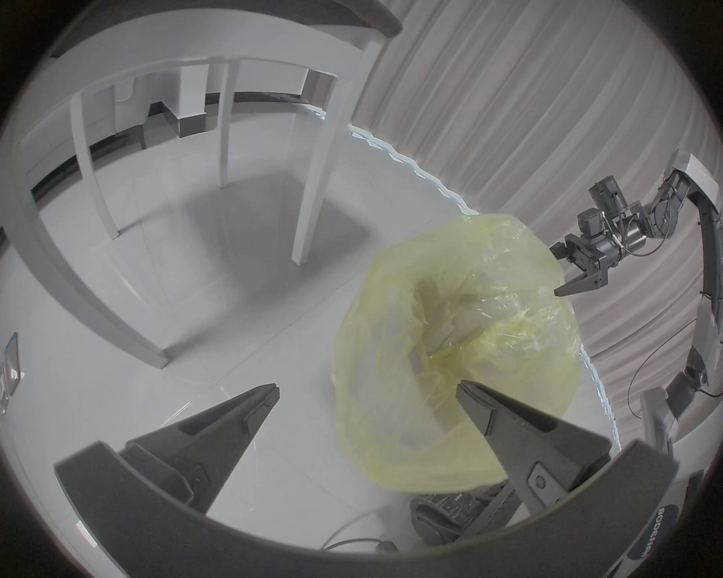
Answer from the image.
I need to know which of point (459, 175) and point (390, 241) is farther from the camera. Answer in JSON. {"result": "point (459, 175)"}
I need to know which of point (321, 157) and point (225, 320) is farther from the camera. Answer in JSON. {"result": "point (225, 320)"}
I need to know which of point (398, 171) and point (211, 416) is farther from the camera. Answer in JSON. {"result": "point (398, 171)"}
